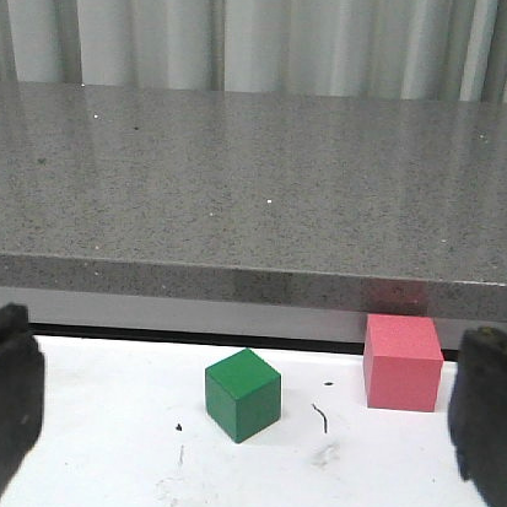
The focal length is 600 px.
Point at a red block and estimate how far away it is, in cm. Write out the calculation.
Pixel: (402, 359)
Endpoints: (399, 409), (406, 316)
Span in pixels = sqrt((406 - 399)^2 + (409 - 316)^2) = 93 px
Real span: about 8.3 cm
Depth = focal length * real span / span in pixels = 600 * 8.3 / 93 = 53.5 cm
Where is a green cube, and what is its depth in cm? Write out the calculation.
Pixel: (241, 383)
Endpoints: (208, 414), (278, 372)
Span in pixels = sqrt((278 - 208)^2 + (414 - 372)^2) = 82 px
Real span: about 7.4 cm
Depth = focal length * real span / span in pixels = 600 * 7.4 / 82 = 54.1 cm
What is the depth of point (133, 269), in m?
0.591
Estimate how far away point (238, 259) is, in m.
0.595
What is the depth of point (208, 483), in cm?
47.4
